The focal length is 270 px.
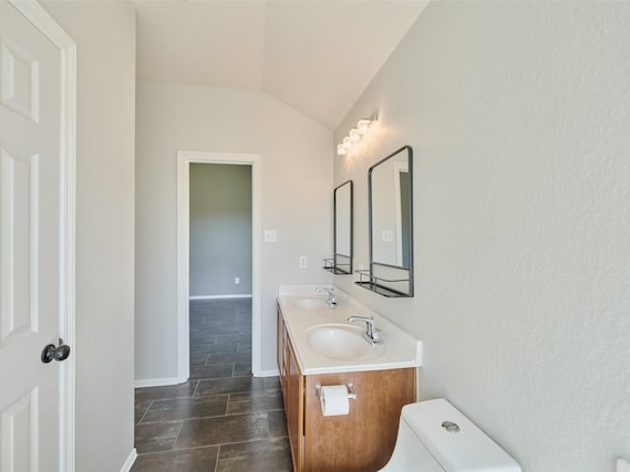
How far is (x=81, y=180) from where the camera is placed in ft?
3.62

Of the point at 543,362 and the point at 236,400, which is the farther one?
the point at 236,400

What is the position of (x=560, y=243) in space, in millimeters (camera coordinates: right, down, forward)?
(603, 19, 690)

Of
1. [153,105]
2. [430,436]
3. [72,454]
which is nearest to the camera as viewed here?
[430,436]

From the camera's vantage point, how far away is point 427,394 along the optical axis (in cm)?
122

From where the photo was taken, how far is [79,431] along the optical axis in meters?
1.10

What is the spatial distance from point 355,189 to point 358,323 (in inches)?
39.9

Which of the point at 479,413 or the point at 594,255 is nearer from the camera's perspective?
the point at 594,255

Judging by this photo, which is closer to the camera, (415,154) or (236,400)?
(415,154)

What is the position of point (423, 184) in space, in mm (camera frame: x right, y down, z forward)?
(498, -241, 1271)

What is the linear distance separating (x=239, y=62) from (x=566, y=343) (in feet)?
8.37

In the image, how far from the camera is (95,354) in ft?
3.98

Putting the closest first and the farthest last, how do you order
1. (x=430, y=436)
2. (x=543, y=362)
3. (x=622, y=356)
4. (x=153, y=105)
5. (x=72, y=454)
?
(x=622, y=356) → (x=543, y=362) → (x=430, y=436) → (x=72, y=454) → (x=153, y=105)

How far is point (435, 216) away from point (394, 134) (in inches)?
23.6

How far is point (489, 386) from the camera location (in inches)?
35.1

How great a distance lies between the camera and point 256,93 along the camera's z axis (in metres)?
2.58

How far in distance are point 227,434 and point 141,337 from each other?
1194 mm

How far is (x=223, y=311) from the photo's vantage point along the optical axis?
4.74m

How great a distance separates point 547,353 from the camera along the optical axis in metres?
0.72

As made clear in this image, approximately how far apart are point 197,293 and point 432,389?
5.35m

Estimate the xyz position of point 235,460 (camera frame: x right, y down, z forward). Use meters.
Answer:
(-0.49, 1.36, 1.63)

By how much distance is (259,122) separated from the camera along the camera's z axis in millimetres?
2594

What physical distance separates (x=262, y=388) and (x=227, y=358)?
0.74 metres
